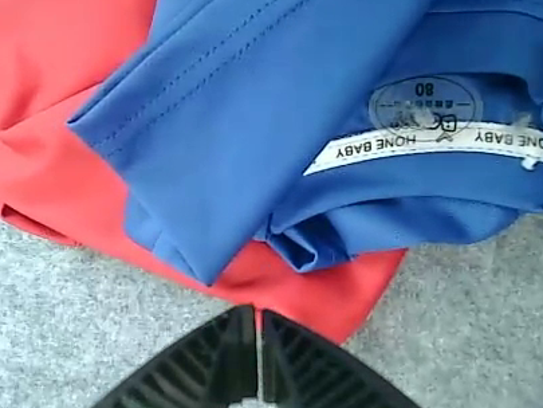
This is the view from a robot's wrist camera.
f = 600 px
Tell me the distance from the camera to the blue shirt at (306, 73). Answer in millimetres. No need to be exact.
About 183 mm

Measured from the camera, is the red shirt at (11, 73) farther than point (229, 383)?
Yep

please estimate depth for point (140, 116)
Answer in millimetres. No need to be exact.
About 186 mm

